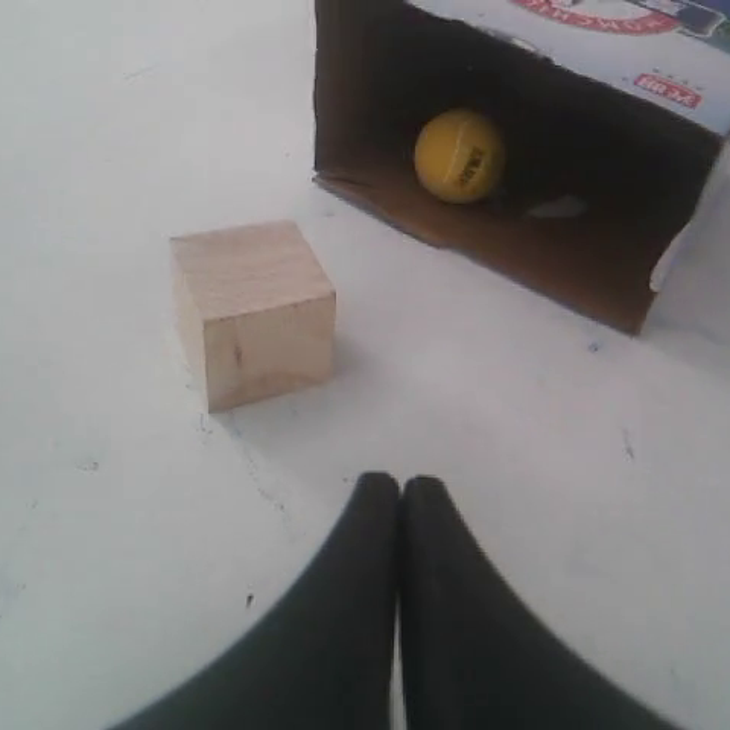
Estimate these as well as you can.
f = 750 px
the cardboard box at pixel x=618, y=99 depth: 36.3cm.
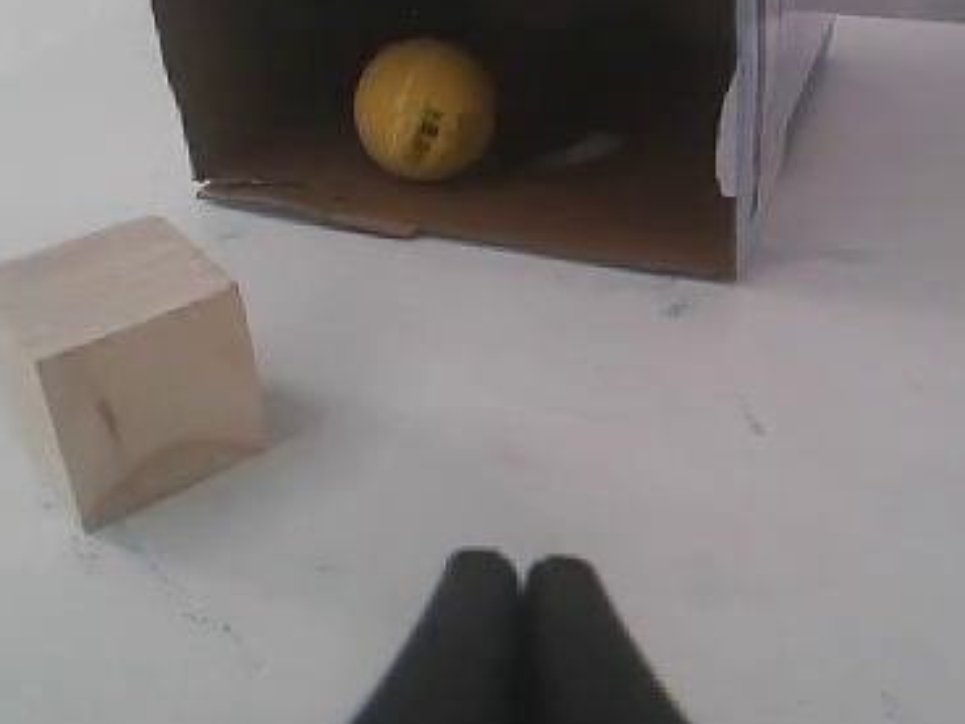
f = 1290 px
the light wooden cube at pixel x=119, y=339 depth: 36.2cm.
